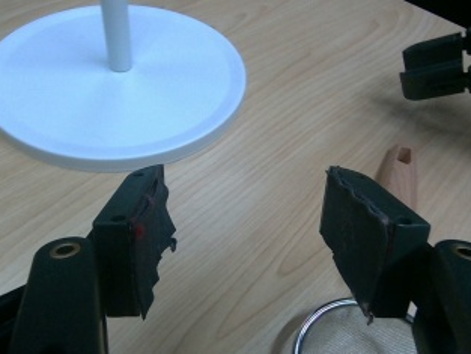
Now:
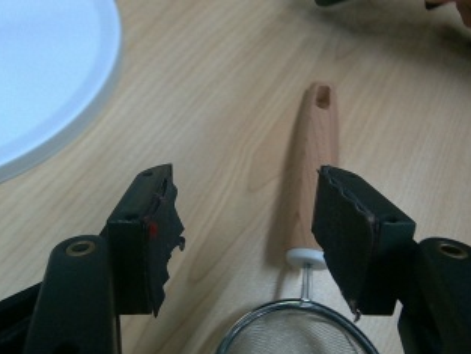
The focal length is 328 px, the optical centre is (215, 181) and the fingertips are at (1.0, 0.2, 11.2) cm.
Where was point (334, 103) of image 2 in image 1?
[414, 162]
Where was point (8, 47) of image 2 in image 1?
[165, 80]
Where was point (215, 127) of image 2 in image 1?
[310, 163]
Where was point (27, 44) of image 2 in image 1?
[179, 80]
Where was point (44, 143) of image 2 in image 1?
[179, 148]
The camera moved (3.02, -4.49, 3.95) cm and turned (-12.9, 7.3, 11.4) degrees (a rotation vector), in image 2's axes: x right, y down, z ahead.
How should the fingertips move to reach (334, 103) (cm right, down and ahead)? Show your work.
Same point in image 1: (414, 162)
Lens distortion: small
Corrected for the turn = (414, 162) rotated by (12.9, -7.3, -11.4) degrees = (355, 55)
Disparity in y = 55 - 103 = -48 px
Pixels from centre = 55 - 181 = -126 px
Depth = (focal length × move down - pixels from centre × move ahead) / disparity = (328 × (-4.49) - (-126) × 3.95) / (-48) = (-1472.72 - (-497.7)) / (-48) = -975.02 / (-48) = 20.3 cm
Right of the camera = (x - centre x) × depth / focal length = (334 - 215) × 20.3 / 328 = 7.4 cm
Down from the camera = (y - centre y) × depth / focal length = (103 - 181) × 20.3 / 328 = -4.8 cm
Offset = (right, down, depth) - fingertips = (7.4, -4.8, 20.3) - (1.0, 0.2, 11.2) = (6.4, -5.0, 9.1) cm
Would the fingertips close on that exact spot? no
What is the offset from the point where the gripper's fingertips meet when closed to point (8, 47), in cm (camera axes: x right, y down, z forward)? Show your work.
Same point in image 1: (165, 80)
Lens distortion: small
Corrected for the turn = (165, 80) rotated by (12.9, -7.3, -11.4) degrees = (84, 5)
Disparity in x = 84 - 8 = 76 px
Pixels from centre = 84 - 215 = -131 px
Depth = (focal length × move right - pixels from centre × move ahead) / disparity = (328 × 3.02 - (-131) × 3.95) / 76 = (990.56 - (-517.45)) / 76 = 1508.01 / 76 = 19.8 cm
Right of the camera ≈ -12.6 cm
Down from the camera ≈ -8.2 cm
Offset = (right, down, depth) - fingertips = (-12.6, -8.2, 19.8) - (1.0, 0.2, 11.2) = (-13.6, -8.4, 8.6) cm
Would the fingertips close on that exact spot? no
